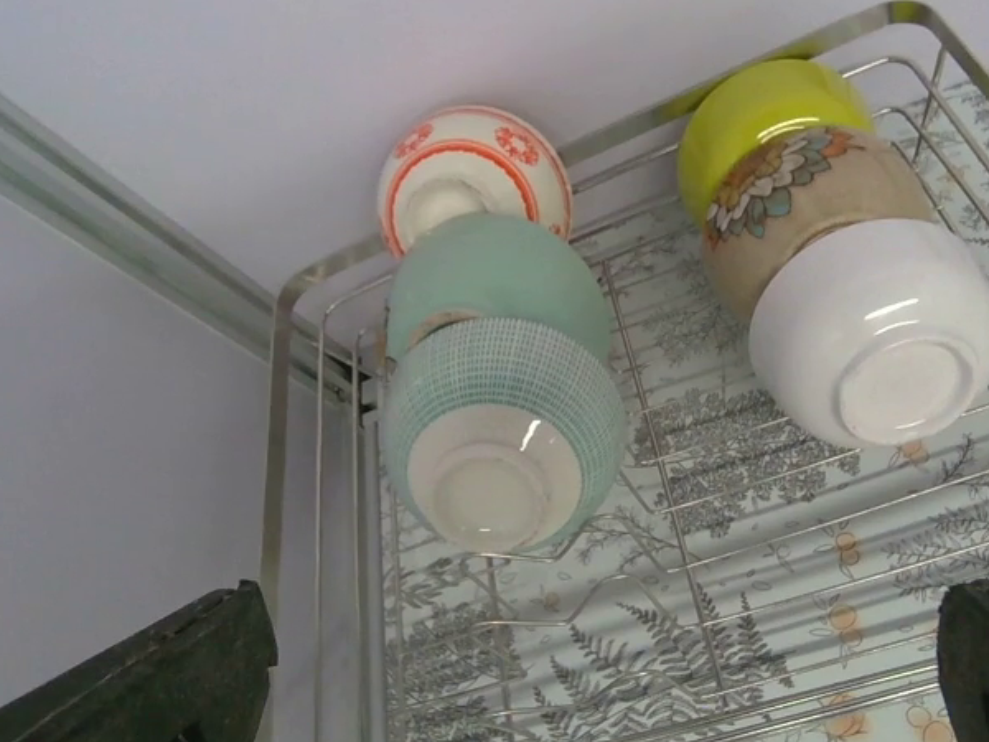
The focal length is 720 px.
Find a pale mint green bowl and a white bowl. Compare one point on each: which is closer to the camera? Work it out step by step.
Pale mint green bowl: at (488, 266), depth ≈ 33.3 cm
White bowl: at (877, 332), depth ≈ 29.2 cm
Comparison: 29.2 < 33.3
Closer to the camera: white bowl
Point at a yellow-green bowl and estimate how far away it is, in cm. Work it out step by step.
Position in the image: (785, 94)
Edge pixels: (680, 168), (844, 80)
Apparent span = √((844 - 680)² + (168 - 80)²) = 186 px
Real span ≈ 9.7 cm
Depth = focal length · real span / apparent span = 720 · 9.7 / 186 = 37.5 cm
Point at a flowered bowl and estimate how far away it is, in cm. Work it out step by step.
Position in the image: (823, 180)
Edge pixels: (703, 259), (899, 155)
Apparent span = √((899 - 703)² + (259 - 155)²) = 222 px
Real span ≈ 10.4 cm
Depth = focal length · real span / apparent span = 720 · 10.4 / 222 = 33.7 cm
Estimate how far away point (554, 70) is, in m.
0.41
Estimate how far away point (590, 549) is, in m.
0.41
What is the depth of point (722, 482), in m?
0.40
